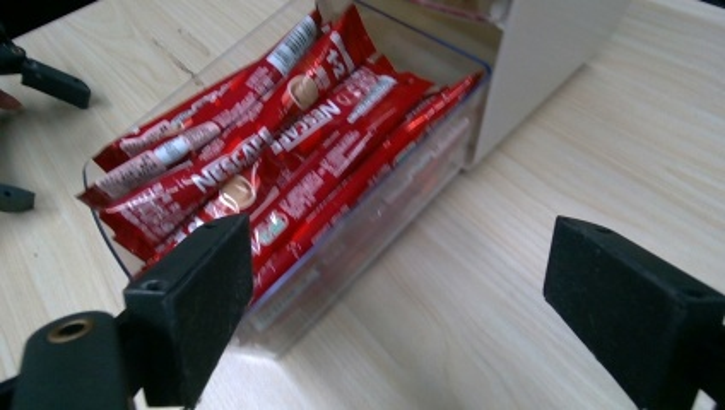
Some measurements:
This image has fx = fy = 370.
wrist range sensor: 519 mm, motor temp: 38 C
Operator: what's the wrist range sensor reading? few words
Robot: 519 mm
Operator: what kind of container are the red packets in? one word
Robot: Tray
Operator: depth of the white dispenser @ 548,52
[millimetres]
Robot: 188
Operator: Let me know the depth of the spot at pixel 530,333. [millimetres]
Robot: 179
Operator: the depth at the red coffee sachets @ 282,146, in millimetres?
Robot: 172
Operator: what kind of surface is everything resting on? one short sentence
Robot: It's a light wood-grain tabletop.
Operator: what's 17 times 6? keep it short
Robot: 102
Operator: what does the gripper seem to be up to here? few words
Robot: Reaching for a coffee stick
